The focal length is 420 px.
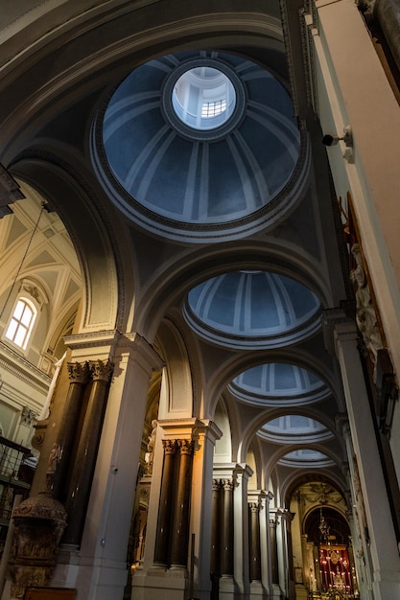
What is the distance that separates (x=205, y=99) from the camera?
36.3 ft

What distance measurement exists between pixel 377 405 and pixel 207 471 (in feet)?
31.0

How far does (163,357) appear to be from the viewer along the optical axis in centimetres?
1219

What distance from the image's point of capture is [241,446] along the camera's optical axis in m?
14.9

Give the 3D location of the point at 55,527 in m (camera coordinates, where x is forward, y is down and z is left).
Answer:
(6.16, 3.33, 2.12)

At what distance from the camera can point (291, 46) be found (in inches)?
153

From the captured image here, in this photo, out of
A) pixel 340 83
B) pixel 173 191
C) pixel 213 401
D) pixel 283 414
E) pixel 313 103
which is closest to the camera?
pixel 340 83

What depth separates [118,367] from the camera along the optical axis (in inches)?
316

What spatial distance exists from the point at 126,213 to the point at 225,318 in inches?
233

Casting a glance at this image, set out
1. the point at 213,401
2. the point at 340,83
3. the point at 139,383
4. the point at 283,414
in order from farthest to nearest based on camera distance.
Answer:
the point at 283,414, the point at 213,401, the point at 139,383, the point at 340,83

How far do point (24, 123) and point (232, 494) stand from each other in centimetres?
1277

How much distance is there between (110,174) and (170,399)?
6477mm

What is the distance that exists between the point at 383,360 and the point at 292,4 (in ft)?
10.6

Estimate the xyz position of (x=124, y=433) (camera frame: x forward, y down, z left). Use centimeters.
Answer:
(759, 241, 136)

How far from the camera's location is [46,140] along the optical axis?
6480 millimetres

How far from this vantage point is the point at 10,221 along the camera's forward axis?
10430mm

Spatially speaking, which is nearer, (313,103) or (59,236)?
(313,103)

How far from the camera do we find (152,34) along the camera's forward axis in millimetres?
5207

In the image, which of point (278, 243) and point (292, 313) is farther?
point (292, 313)

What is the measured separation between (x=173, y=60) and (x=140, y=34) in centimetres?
442

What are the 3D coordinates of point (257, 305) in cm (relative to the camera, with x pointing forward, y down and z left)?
(1405, 18, -192)

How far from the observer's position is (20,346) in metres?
12.6

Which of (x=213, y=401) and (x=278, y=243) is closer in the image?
(x=278, y=243)
